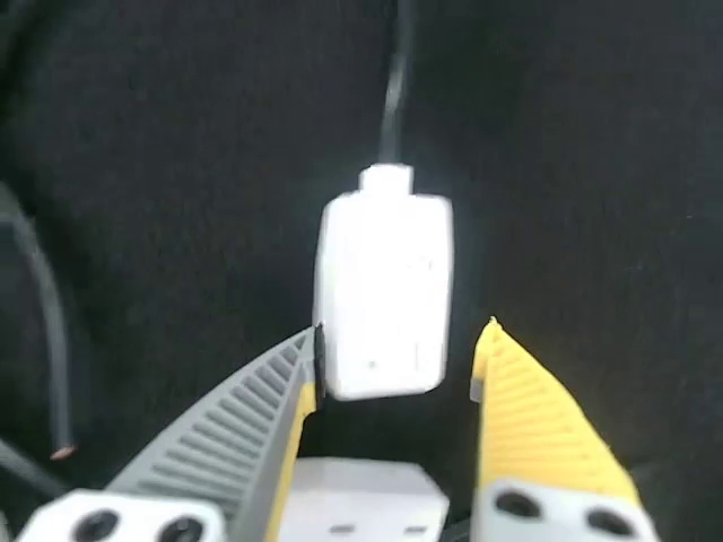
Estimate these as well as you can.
Of the point at [488, 70] and the white outlet socket at [384, 298], nearest the camera position is the white outlet socket at [384, 298].
The white outlet socket at [384, 298] and the point at [83, 246] sit about seven centimetres from each other.
The point at [712, 199] sits deeper in the scene than the point at [83, 246], by eight centimetres.
